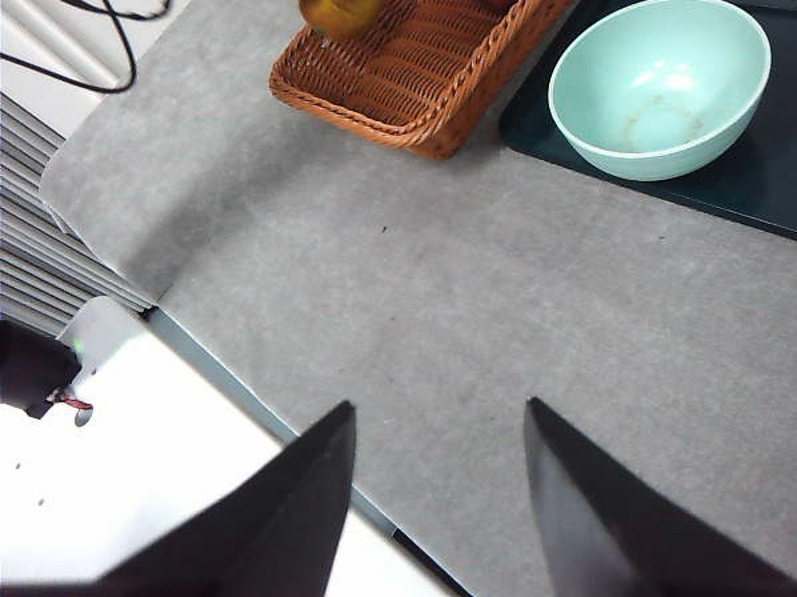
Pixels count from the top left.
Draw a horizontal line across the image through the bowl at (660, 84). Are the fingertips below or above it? Below
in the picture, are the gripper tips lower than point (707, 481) No
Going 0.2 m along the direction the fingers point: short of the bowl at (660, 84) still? Yes
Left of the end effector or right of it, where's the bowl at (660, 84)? Right
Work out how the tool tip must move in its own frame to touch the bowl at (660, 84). Right: 0.146 m, up: 0.046 m, forward: 0.310 m
